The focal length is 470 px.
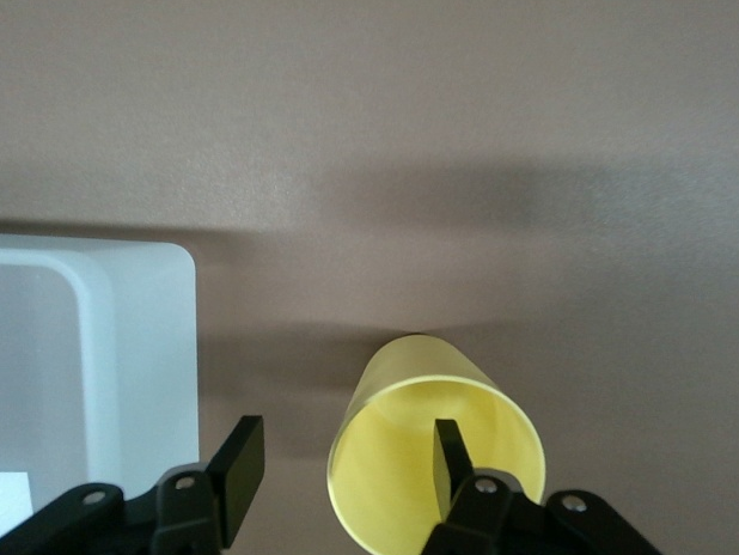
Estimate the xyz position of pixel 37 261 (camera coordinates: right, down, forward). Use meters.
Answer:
(-0.091, -0.004, 0.127)

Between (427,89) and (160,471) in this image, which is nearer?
(160,471)

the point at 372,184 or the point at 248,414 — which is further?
the point at 248,414

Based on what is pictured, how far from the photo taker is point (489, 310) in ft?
0.76

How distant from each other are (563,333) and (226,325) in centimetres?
17.2

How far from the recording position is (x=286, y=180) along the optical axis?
22.4 cm

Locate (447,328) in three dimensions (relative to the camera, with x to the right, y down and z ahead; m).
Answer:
(0.040, 0.026, 0.234)

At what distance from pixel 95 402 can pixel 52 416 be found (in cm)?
14.6

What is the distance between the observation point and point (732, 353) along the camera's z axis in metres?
0.23

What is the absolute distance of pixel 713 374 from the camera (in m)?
0.24

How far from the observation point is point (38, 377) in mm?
243

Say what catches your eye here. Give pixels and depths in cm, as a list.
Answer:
- cup (409,408): 24.0 cm

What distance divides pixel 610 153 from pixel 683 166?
0.04 metres

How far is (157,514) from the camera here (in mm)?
102

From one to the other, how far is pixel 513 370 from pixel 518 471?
0.07 meters

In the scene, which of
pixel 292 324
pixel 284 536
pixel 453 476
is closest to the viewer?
pixel 453 476

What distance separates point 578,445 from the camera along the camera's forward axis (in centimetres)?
24.4

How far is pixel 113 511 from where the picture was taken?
10.4 cm
